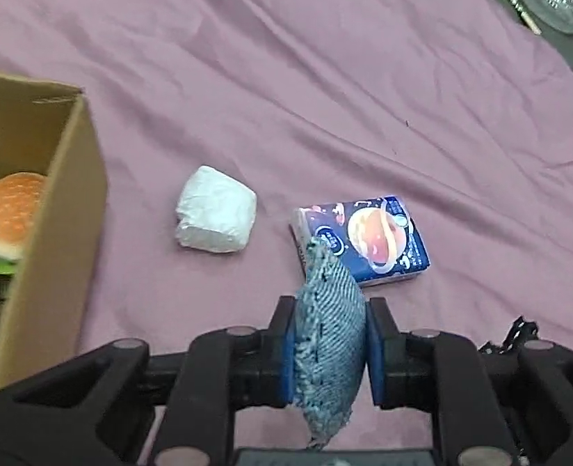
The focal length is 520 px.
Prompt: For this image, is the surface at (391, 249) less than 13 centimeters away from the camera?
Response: nope

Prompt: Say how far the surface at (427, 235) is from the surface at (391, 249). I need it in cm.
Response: 5.2 centimeters

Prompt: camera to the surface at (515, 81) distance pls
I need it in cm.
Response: 46.6 centimeters

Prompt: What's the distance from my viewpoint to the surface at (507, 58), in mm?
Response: 480 millimeters

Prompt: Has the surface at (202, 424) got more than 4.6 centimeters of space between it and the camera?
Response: yep

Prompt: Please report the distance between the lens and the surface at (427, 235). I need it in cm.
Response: 34.5 centimeters

